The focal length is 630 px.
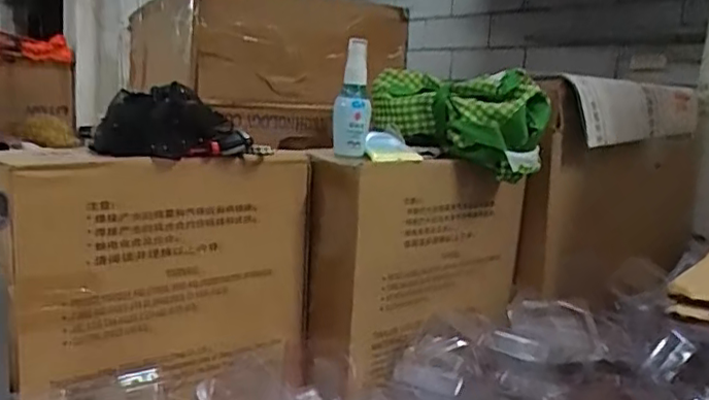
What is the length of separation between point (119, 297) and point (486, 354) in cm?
35.5

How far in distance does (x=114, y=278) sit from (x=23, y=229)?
0.09 m

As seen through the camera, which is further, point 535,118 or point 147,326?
point 535,118

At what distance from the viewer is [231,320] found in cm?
61.7

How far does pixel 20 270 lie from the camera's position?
0.49 m

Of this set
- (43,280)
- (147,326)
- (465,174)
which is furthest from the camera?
(465,174)

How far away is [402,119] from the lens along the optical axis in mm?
751

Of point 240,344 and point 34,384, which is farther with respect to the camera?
point 240,344

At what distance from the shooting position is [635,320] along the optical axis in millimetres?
765

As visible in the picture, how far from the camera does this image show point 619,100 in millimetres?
800

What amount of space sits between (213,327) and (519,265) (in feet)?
1.30

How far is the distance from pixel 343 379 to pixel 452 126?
11.86 inches

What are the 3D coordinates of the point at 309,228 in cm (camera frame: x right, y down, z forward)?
(-4.8, 3.1, 67.9)

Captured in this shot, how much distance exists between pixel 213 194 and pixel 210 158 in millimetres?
34

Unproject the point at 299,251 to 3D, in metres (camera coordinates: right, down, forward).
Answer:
(-0.059, 0.054, 0.669)

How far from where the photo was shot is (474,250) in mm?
749

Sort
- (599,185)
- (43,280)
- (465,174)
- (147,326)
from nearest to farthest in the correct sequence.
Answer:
(43,280) < (147,326) < (465,174) < (599,185)

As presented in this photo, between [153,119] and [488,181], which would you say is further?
[488,181]

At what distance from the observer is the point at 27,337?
1.643ft

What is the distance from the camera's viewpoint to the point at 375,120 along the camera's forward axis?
2.662 ft

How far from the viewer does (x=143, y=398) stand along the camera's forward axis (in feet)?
1.81

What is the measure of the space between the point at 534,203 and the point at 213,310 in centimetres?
41.6

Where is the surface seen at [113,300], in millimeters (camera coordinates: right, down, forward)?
(-206, 86, 538)
